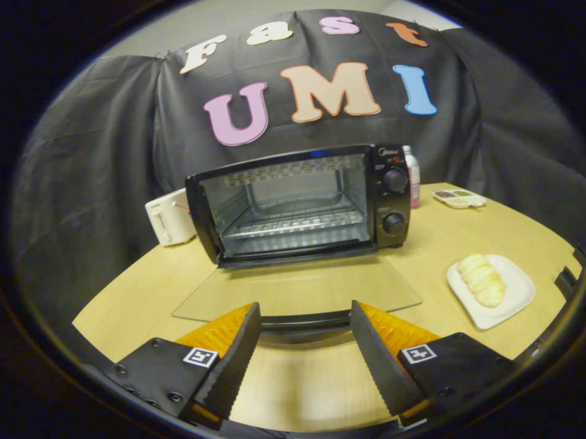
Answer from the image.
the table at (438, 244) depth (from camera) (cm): 31
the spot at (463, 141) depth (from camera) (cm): 60
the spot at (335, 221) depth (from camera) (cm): 35
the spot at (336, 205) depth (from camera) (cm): 46
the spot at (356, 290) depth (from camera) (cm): 25
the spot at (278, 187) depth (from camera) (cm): 49
